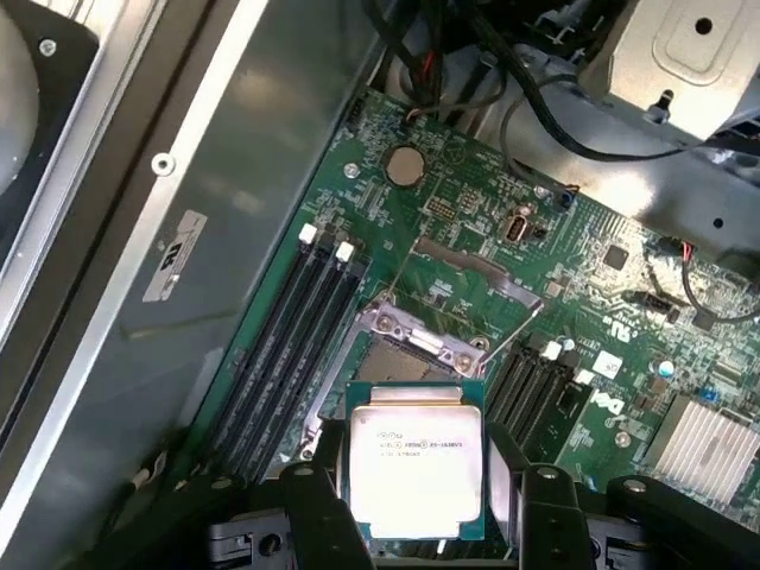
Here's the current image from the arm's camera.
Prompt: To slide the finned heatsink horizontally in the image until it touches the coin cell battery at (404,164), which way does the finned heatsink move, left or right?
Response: left

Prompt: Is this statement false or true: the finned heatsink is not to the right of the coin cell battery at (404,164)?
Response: false

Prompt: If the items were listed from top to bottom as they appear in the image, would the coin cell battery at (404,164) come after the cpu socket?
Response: no

